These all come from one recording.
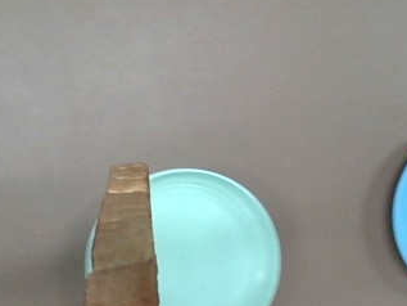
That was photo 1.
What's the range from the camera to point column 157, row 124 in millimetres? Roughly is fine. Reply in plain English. In camera coordinates, point column 157, row 124 has a depth of 518 mm.
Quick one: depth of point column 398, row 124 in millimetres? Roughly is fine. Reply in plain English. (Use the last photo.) The depth of point column 398, row 124 is 572 mm.
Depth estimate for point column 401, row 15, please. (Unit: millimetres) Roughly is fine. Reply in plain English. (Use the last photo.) The range from the camera to point column 401, row 15 is 571 mm.
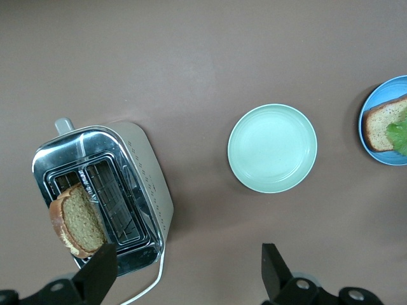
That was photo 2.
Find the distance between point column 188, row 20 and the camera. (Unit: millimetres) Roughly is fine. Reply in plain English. Looking through the camera, point column 188, row 20 is about 508 mm away.
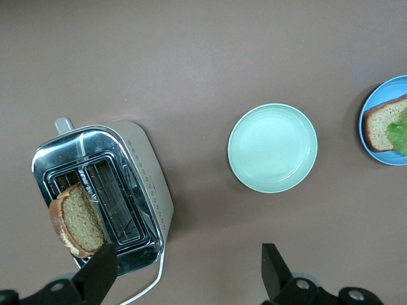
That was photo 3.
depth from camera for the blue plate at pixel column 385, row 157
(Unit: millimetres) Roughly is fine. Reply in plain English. From the viewpoint of this photo, the blue plate at pixel column 385, row 157 is 562 mm away.
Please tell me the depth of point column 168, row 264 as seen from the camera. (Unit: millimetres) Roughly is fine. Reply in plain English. The range from the camera to point column 168, row 264 is 605 mm.
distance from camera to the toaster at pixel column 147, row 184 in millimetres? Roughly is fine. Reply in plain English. The toaster at pixel column 147, row 184 lies at roughly 405 mm from the camera.
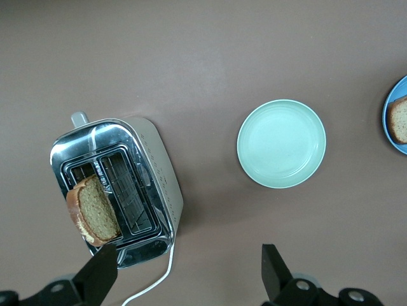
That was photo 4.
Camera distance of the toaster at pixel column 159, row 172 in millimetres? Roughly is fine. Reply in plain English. In this image, the depth of the toaster at pixel column 159, row 172 is roughly 430 mm.
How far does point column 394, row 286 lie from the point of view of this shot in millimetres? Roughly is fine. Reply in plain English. From where the picture was taken, point column 394, row 286 is about 632 mm away.
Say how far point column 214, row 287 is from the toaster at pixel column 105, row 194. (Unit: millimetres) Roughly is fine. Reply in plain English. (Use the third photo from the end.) From point column 214, row 287 to the toaster at pixel column 105, row 194 it is 401 mm.
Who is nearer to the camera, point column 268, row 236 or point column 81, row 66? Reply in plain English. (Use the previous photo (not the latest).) Comparing point column 268, row 236 with point column 81, row 66, the nearer to the camera is point column 81, row 66.
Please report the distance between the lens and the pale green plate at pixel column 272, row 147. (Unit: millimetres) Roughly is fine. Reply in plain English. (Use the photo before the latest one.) The z-distance from the camera to the pale green plate at pixel column 272, row 147 is 555 mm.
